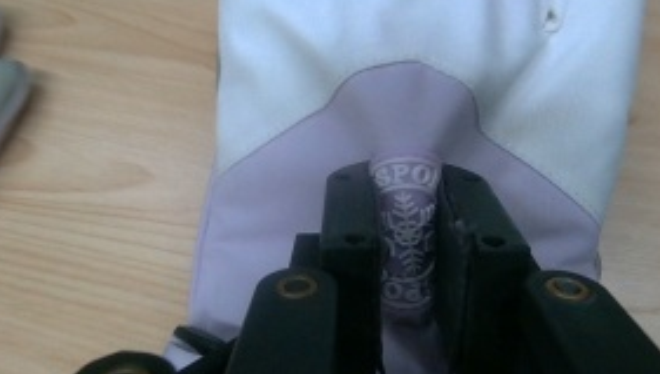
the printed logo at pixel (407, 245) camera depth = 9cm.
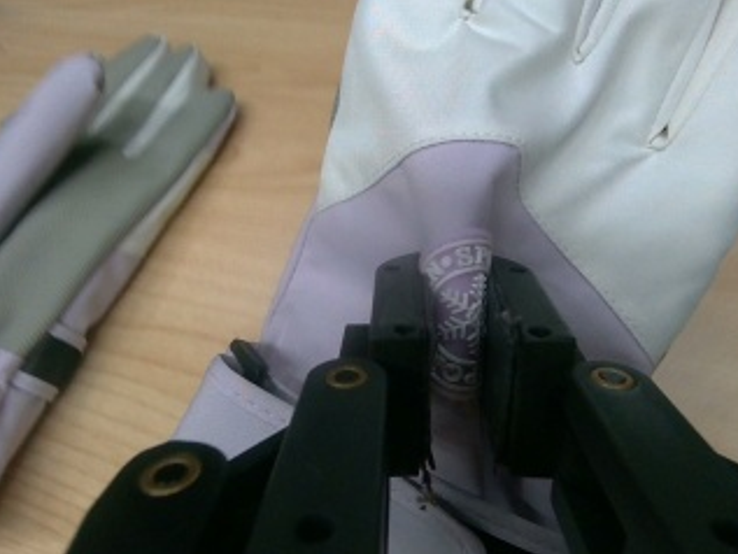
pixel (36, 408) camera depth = 19cm.
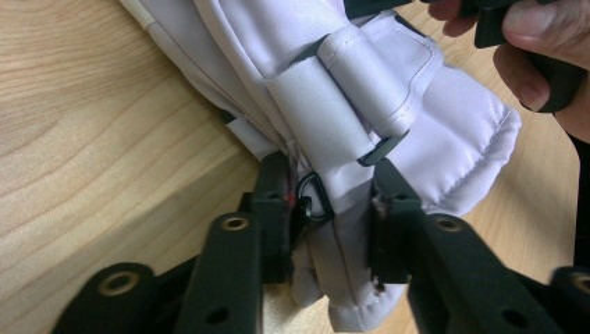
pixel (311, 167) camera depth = 9cm.
